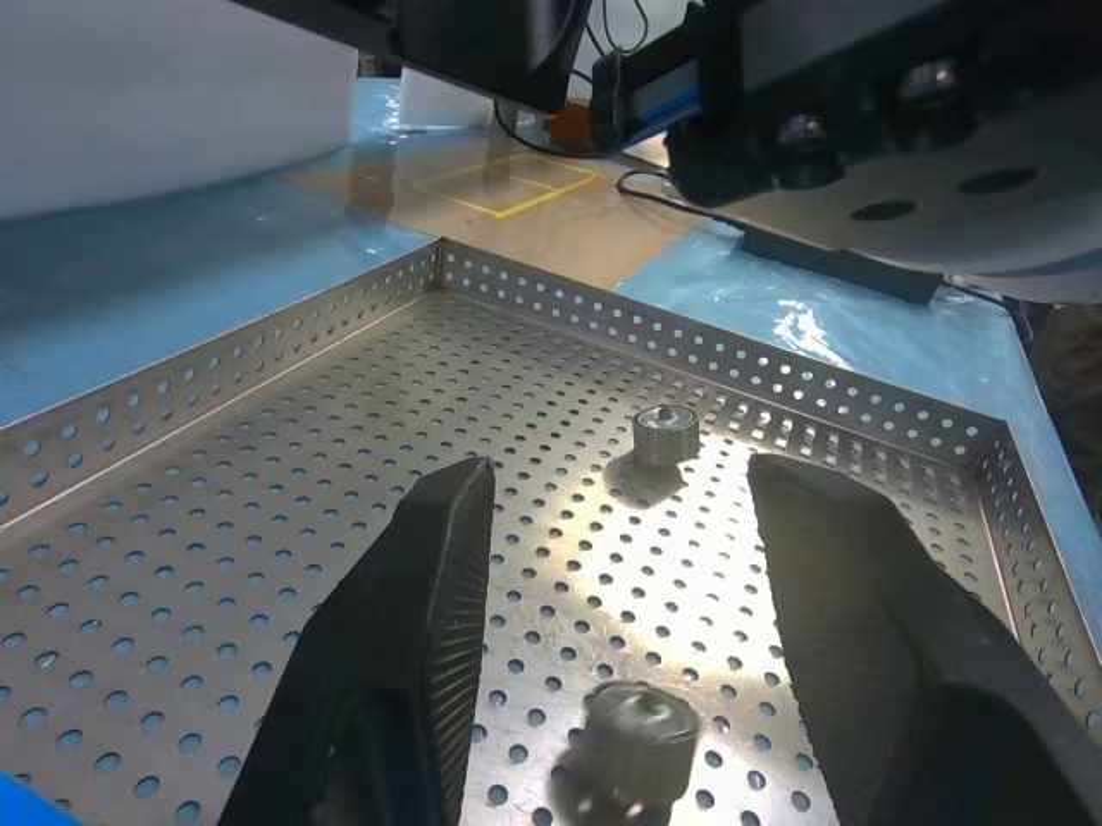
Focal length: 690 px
1. What does the small shiny ribbed metal roller near <667, 429> measure across?
Options: 1.7 centimetres | 2.4 centimetres | 4.8 centimetres | 3.4 centimetres
3.4 centimetres
